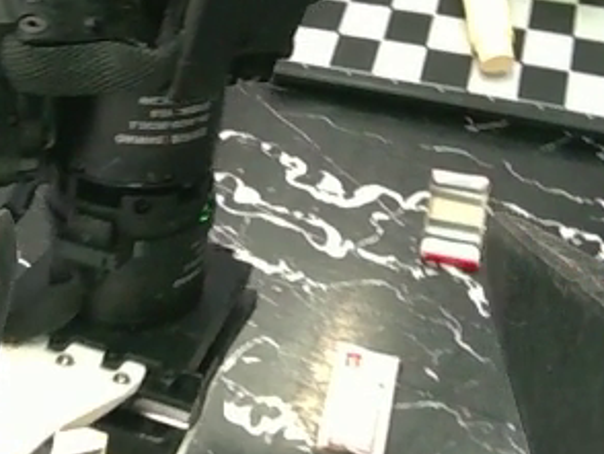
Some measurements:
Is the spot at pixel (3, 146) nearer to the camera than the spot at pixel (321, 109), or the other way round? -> spot at pixel (3, 146)
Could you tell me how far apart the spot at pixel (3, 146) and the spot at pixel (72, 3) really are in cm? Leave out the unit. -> 4.4
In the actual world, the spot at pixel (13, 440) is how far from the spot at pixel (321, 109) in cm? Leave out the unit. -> 45.1
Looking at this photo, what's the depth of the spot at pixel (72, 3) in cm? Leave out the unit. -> 20.6
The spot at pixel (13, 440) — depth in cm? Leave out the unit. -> 21.1
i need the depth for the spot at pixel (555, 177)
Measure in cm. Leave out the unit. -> 58.9
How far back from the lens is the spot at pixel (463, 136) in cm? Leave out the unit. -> 60.9
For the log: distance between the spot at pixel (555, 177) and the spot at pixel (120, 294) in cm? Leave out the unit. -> 40.9
